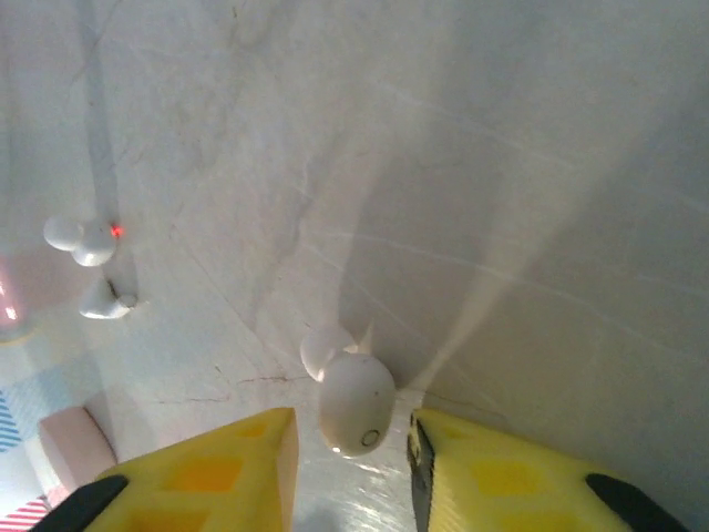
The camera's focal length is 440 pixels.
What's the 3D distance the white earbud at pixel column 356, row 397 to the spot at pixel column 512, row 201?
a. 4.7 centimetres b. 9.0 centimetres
a. 4.7 centimetres
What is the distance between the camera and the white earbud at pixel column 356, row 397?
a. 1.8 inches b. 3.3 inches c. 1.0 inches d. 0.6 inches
b. 3.3 inches
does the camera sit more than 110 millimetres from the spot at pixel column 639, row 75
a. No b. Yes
a. No
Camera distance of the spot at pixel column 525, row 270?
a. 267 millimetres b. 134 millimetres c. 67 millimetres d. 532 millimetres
c. 67 millimetres
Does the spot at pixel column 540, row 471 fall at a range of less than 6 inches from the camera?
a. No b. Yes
b. Yes
